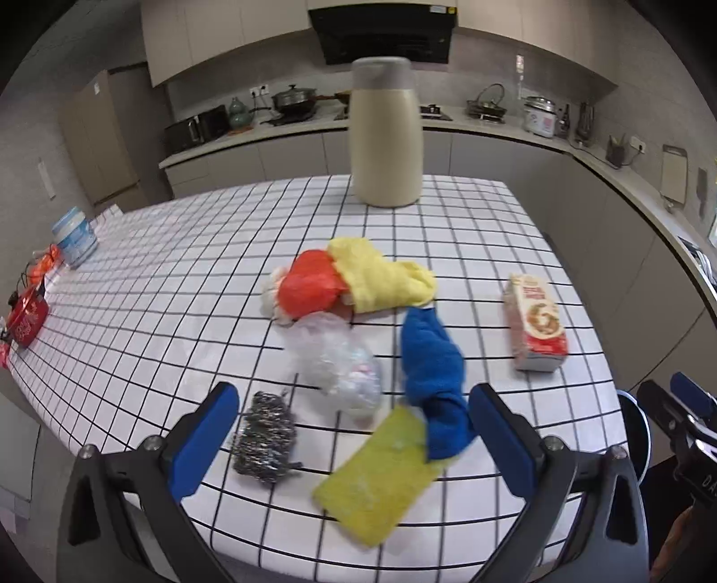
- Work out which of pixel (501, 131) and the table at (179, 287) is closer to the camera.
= table at (179, 287)
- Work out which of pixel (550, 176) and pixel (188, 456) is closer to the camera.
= pixel (188, 456)
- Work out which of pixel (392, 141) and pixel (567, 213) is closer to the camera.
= pixel (392, 141)
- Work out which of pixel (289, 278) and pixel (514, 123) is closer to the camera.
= pixel (289, 278)
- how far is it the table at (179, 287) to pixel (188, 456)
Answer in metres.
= 0.380
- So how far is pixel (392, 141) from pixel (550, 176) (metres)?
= 1.750
